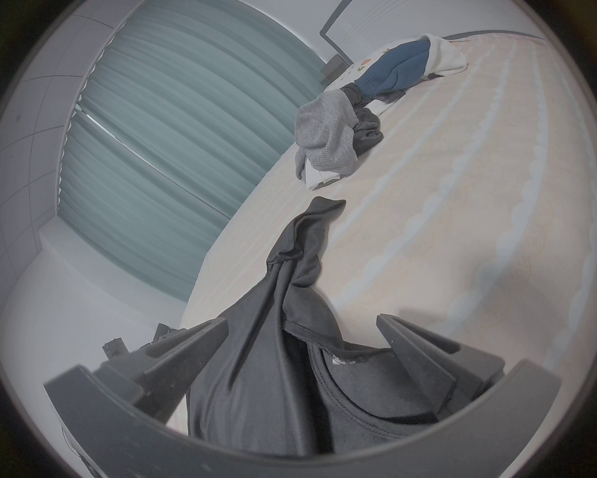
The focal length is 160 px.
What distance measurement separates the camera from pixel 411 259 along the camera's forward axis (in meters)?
0.12

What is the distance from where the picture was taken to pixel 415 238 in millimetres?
122

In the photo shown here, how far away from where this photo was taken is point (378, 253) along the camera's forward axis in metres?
0.14

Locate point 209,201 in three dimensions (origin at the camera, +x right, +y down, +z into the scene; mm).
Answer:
(-843, -359, 1402)

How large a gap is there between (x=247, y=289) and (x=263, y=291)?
0.09 m

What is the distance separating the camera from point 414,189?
0.477 ft

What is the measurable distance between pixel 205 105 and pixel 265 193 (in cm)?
111.8

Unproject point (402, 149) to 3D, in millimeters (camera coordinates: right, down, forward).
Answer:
(150, -129, 187)

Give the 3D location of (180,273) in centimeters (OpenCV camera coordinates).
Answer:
(-152.5, 44.4, 178.5)

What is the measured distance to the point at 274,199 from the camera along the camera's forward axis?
51.4 cm

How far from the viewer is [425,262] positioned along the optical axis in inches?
4.19

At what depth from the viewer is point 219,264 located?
2.184 feet

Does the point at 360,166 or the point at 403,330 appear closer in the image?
the point at 403,330

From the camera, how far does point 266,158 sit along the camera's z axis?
1.31 metres

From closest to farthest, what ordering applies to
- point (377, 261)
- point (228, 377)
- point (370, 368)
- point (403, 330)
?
point (403, 330)
point (370, 368)
point (377, 261)
point (228, 377)

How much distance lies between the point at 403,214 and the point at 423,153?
0.317 feet

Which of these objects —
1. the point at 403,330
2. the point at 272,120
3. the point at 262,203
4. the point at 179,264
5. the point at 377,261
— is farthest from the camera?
the point at 179,264

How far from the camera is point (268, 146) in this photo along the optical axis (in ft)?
4.11

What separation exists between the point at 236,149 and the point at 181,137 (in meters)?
0.51

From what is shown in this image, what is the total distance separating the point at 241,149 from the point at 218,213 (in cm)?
64.5

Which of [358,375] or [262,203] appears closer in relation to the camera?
[358,375]

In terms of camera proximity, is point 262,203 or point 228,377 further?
point 262,203

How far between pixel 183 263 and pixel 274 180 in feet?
5.68
